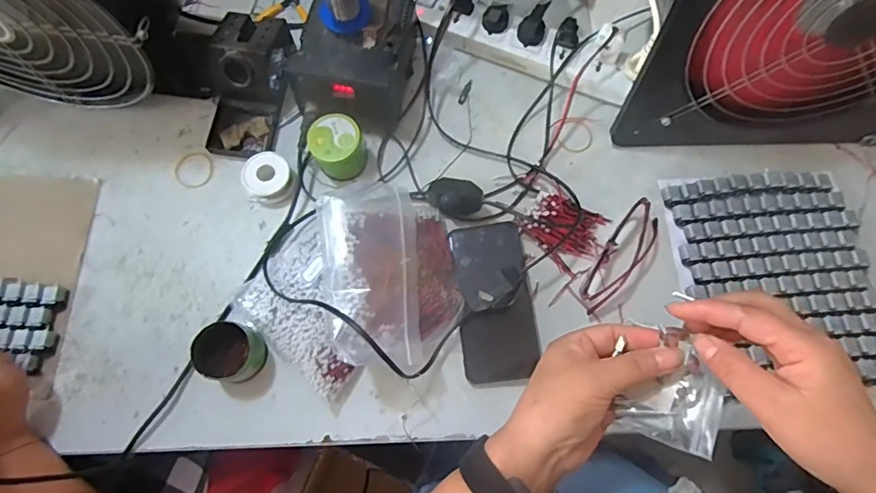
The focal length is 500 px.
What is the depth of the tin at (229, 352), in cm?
49.7
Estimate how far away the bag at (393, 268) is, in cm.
48.7
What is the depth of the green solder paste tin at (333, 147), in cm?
56.2
